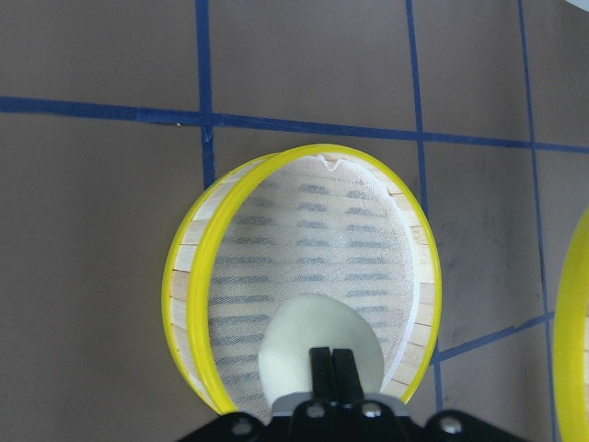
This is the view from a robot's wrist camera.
[request] Give an estimate of the distance between pixel (369, 166) and pixel (553, 428). [centimetres]
[reply] 51.0 cm
[request] Give an estimate of the distance between pixel (497, 157) and pixel (258, 147). [centimetres]
[reply] 34.4 cm
[request] Give an estimate of the distance between pixel (79, 270) and pixel (127, 320). [centimetres]
[reply] 4.5 cm
